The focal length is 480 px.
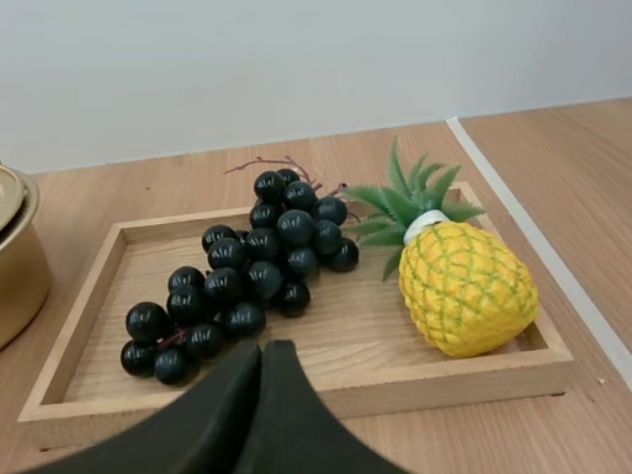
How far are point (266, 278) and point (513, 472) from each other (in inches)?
5.73

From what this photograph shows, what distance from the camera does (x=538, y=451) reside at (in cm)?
20.7

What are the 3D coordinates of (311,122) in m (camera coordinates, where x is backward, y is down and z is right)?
(-0.467, -0.112, -0.005)

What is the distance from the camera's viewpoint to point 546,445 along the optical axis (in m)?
0.209

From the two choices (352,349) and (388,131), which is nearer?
(352,349)

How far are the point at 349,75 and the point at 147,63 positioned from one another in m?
0.183

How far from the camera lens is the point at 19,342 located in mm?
299

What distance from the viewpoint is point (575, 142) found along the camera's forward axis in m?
0.411

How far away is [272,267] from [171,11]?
268 millimetres

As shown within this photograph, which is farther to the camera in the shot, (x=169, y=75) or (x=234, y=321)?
(x=169, y=75)

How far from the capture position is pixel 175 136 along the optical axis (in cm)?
46.8

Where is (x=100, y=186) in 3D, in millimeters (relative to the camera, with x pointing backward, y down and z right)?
(-448, -48, -203)

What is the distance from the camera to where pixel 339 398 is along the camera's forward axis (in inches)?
8.82

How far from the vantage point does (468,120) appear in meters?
0.470

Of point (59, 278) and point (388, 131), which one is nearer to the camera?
point (59, 278)

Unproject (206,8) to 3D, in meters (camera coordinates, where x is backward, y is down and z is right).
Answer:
(-0.398, -0.193, -0.092)

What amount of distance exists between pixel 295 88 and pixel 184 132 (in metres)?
0.117

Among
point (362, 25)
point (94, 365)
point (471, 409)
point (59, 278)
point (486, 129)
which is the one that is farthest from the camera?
point (486, 129)

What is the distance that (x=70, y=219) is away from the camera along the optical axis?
0.408 metres

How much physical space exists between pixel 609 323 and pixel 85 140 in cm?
46.0

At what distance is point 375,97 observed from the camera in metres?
0.456

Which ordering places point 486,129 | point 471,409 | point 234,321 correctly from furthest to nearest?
point 486,129 → point 234,321 → point 471,409

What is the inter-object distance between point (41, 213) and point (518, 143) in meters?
0.428
